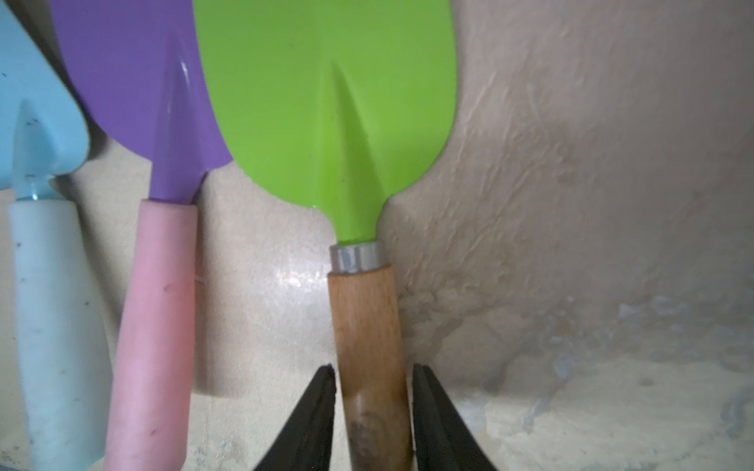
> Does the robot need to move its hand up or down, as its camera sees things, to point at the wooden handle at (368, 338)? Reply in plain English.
Needs to go up.
